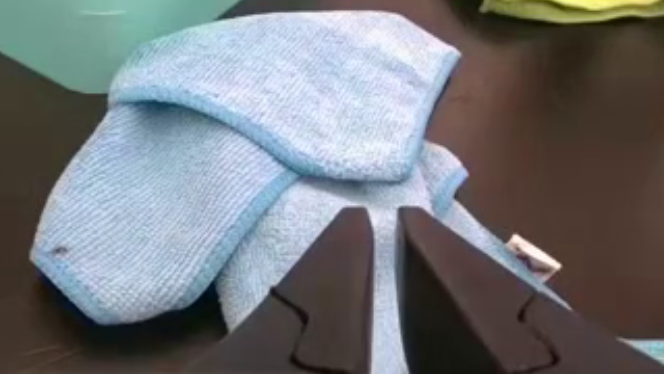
Can you measure the spot at pixel (588, 252) to the spot at pixel (613, 21)?
A. 38.9 cm
B. 65.8 cm
C. 23.0 cm
C. 23.0 cm
Say which is more distant from the camera: the spot at pixel (588, 252) or the spot at pixel (490, 264).
A. the spot at pixel (490, 264)
B. the spot at pixel (588, 252)
B. the spot at pixel (588, 252)
Tell me which of the spot at pixel (650, 63) and the spot at pixel (183, 67) is more distant from the lens.
A. the spot at pixel (650, 63)
B. the spot at pixel (183, 67)
A. the spot at pixel (650, 63)
distance from camera to the spot at pixel (569, 298)?
A. 26.9 cm
B. 40.3 cm
A. 26.9 cm
Pick the nearer of the spot at pixel (613, 21) and the spot at pixel (7, 127).
A. the spot at pixel (7, 127)
B. the spot at pixel (613, 21)
A. the spot at pixel (7, 127)
distance the spot at pixel (569, 298) and the spot at pixel (183, 67)
A. 17.5 cm
B. 31.2 cm
A. 17.5 cm
